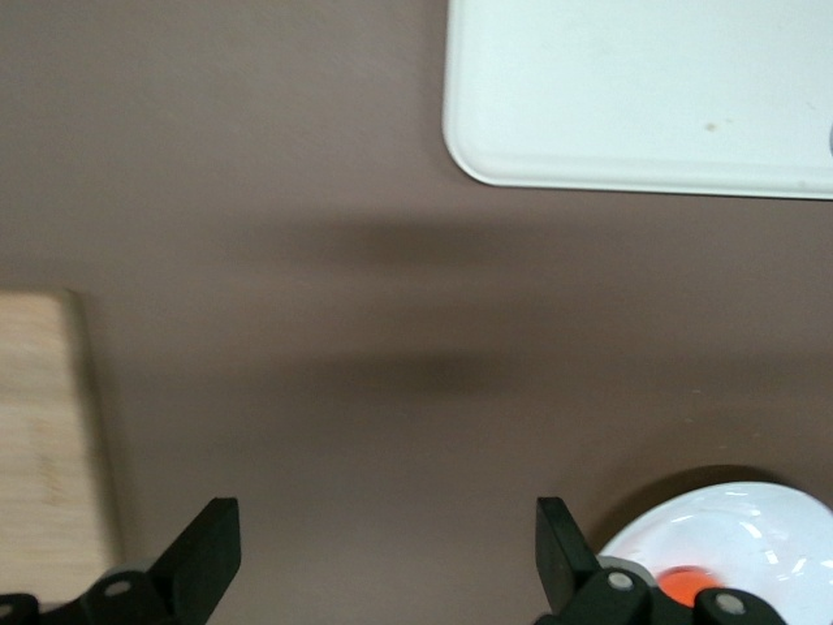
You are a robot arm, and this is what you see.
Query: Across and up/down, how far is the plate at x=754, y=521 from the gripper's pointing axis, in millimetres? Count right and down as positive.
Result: [+277, +121]
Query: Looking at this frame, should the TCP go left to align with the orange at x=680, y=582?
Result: no
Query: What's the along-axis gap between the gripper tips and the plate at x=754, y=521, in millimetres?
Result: 227
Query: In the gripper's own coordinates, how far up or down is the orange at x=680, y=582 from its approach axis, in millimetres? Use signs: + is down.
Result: +175
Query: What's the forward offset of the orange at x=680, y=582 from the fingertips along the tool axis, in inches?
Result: 9.1
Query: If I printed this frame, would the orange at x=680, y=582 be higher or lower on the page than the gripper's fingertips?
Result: lower
